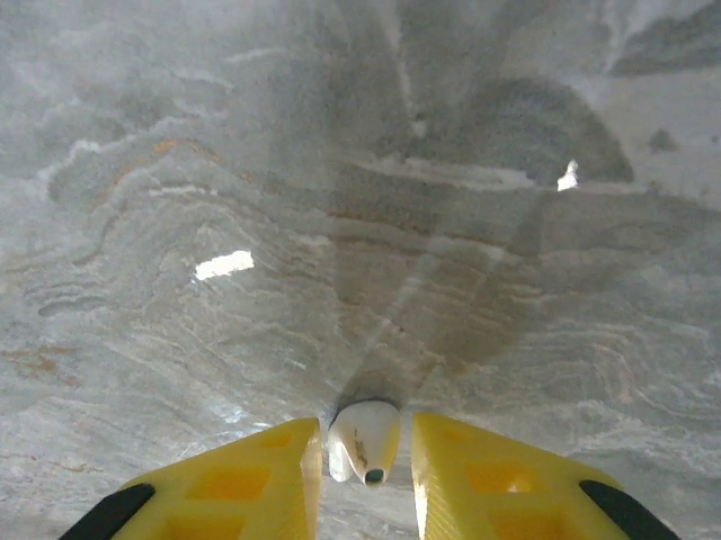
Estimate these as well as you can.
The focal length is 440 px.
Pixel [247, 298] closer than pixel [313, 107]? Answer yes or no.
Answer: No.
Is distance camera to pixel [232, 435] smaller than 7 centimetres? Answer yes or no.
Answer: No.
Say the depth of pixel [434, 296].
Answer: Roughly 7.8 centimetres.
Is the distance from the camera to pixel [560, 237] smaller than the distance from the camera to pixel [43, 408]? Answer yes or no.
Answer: Yes.
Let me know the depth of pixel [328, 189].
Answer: Roughly 6.8 centimetres.
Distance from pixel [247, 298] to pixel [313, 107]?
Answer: Roughly 3.9 centimetres.
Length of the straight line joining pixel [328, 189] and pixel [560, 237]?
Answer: Roughly 3.7 centimetres.
